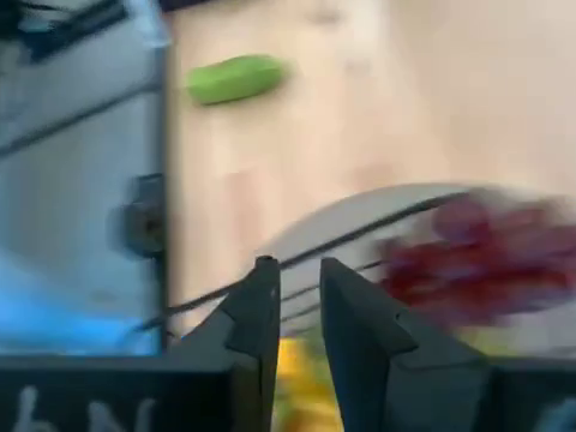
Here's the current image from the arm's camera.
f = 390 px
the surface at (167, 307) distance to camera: 371 millimeters
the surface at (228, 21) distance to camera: 529 millimeters
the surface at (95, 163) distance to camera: 501 millimeters
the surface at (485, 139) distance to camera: 342 millimeters
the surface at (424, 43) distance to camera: 405 millimeters
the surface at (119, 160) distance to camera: 485 millimeters
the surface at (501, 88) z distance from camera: 358 millimeters
